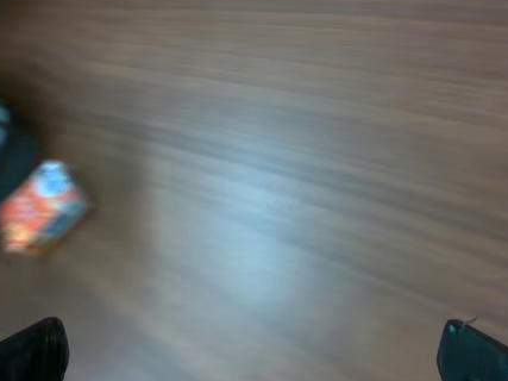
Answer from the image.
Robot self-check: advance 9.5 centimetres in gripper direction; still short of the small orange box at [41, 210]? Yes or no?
yes
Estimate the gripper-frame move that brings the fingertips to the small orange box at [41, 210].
Shift 18.0 centimetres to the left, 7.4 centimetres down and 21.6 centimetres forward.
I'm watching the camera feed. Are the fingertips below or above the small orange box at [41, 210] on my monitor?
The fingertips appear below the small orange box at [41, 210] in the photo.
